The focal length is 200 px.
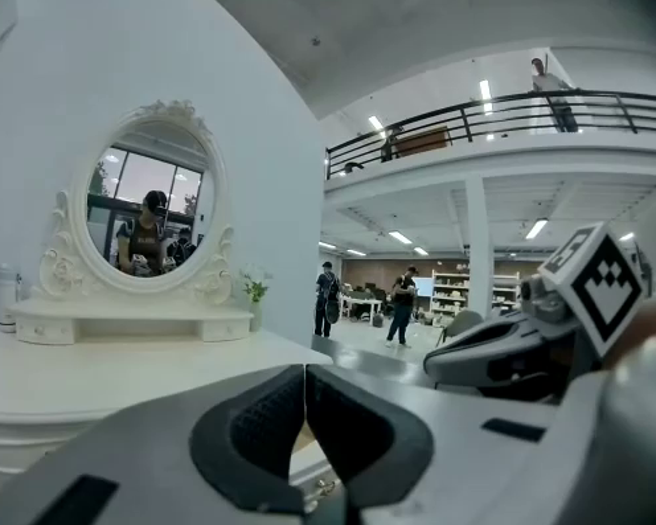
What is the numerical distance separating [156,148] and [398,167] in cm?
291.2

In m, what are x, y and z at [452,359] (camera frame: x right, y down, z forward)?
(0.102, 0.076, 0.141)

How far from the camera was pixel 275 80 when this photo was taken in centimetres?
89.7

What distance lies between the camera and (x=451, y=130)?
8.166 ft

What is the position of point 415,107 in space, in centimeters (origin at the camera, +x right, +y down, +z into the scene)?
(215.6, -358.2, 385.7)

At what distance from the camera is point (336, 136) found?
5.011 metres

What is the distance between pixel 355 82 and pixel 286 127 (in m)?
4.067

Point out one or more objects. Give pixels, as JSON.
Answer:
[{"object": "oval mirror", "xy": [151, 220]}]

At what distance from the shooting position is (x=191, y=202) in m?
0.617

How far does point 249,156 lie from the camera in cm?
77.5

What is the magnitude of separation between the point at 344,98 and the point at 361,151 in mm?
1499

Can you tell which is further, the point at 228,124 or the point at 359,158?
the point at 359,158

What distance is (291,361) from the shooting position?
1.705 ft

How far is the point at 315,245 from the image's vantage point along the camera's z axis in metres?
1.179

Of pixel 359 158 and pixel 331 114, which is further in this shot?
pixel 331 114

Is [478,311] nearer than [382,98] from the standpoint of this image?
Yes

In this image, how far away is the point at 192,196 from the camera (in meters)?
0.620

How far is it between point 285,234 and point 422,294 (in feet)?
19.650
